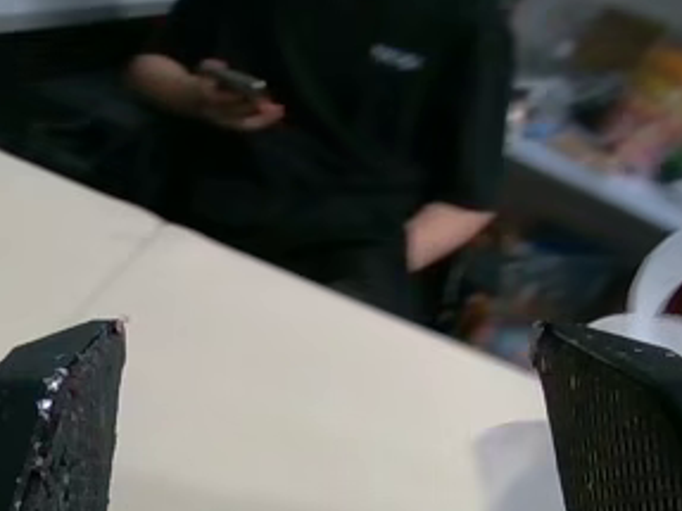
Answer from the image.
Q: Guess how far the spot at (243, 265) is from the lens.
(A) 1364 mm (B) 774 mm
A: (B)
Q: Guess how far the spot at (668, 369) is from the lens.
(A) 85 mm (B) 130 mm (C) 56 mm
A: (A)
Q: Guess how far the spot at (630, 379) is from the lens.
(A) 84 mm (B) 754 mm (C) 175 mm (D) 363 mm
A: (A)
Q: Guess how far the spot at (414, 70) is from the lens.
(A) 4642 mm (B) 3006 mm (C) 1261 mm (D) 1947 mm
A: (C)
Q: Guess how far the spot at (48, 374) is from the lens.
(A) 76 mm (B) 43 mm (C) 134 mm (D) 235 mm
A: (A)
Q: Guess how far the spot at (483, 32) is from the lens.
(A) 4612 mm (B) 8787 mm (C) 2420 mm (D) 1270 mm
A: (D)
